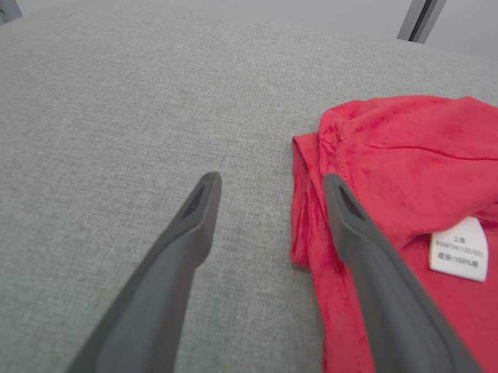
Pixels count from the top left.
Q: In the camera's frame, with x right, y up, z backward, what is the (x, y, z) position of the white care label in centimeters?
A: (8.2, -3.8, -12.5)
